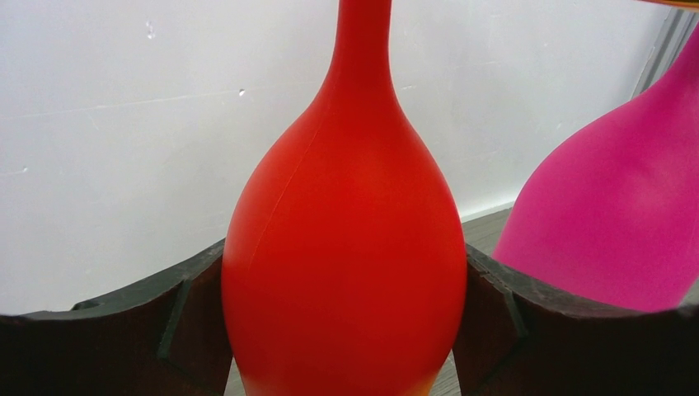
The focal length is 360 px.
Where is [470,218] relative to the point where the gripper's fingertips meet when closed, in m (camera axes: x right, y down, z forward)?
(0.197, 0.011, 0.423)

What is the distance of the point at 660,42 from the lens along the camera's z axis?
592mm

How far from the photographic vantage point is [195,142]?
0.355 meters

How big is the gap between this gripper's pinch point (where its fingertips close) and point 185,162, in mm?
272

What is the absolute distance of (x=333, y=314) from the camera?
85 mm

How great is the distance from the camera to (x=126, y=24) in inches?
11.31

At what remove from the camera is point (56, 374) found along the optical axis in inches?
2.15

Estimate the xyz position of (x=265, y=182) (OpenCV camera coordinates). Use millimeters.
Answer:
(-21, -5, 91)

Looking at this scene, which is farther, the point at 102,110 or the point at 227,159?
the point at 227,159

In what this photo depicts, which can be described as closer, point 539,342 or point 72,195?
point 539,342

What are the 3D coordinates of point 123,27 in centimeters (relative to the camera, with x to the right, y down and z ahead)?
(-18.5, -14.1, 28.7)

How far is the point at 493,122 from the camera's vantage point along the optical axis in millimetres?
525

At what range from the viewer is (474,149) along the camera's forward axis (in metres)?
0.534

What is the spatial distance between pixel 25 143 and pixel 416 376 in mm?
364

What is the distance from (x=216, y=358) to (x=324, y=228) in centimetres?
6.2

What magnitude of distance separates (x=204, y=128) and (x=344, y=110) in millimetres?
305

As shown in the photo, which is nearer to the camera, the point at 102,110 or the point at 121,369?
the point at 121,369

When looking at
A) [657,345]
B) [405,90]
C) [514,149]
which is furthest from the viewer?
[514,149]

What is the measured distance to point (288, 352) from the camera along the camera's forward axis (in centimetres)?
8.9

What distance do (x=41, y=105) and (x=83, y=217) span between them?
10.9cm

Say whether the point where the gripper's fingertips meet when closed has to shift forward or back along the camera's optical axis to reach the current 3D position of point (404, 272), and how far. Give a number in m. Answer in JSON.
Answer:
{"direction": "back", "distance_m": 0.062}

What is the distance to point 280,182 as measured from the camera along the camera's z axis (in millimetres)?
88

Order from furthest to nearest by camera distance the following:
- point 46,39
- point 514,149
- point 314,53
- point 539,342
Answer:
point 514,149
point 314,53
point 46,39
point 539,342

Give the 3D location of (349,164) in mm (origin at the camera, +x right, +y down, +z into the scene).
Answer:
(0, -9, 86)

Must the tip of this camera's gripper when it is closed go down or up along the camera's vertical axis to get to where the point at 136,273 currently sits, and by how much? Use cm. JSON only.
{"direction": "down", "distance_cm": 6.3}

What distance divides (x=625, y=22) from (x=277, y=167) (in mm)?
688

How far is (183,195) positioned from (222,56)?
14.9 cm
